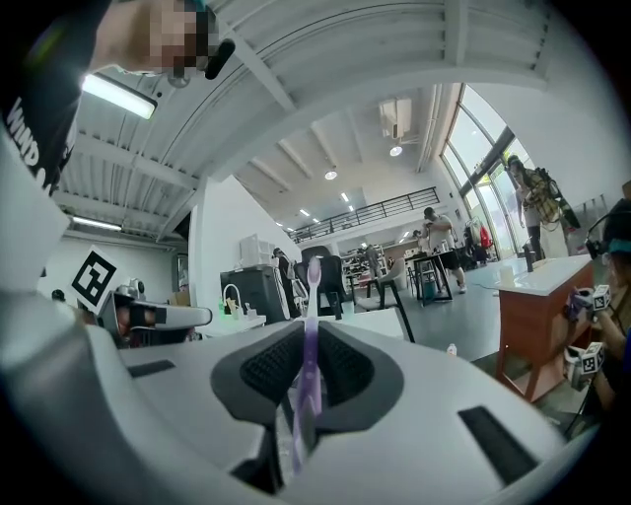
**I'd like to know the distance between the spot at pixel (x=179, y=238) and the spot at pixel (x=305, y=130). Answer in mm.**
Roughly 5196 mm

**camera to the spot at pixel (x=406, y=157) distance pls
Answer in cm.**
Roughly 532.6 cm

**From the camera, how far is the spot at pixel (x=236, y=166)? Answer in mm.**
Roughly 1667 mm

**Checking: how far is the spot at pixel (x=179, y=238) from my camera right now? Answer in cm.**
Roughly 284.8 cm

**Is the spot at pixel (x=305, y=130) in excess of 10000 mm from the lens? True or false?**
False

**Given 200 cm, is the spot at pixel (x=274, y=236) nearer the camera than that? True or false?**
False

